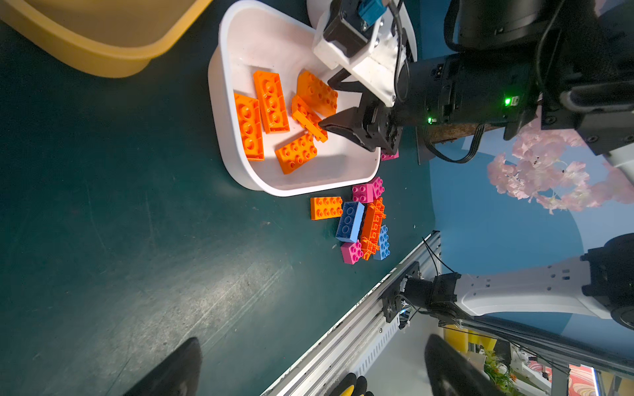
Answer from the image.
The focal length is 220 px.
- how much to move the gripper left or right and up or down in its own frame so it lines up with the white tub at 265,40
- In the tool frame, pointing the fingers straight at the white tub at 265,40 calls for a shift of 4.9 cm to the left and 14.1 cm up.
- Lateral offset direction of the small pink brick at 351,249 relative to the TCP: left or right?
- Should be right.
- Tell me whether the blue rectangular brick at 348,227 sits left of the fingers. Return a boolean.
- false
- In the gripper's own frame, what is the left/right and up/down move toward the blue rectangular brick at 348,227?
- Go 6.3 cm to the right and 9.3 cm down.
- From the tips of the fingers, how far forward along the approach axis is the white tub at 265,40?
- Approx. 23.5 cm.
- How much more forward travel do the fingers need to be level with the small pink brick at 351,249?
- Looks like 25.7 cm.
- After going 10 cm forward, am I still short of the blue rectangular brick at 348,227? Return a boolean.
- true
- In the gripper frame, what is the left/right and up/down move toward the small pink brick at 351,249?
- To center the small pink brick at 351,249 on the tool axis, the gripper moves 6.8 cm to the right and 13.0 cm down.
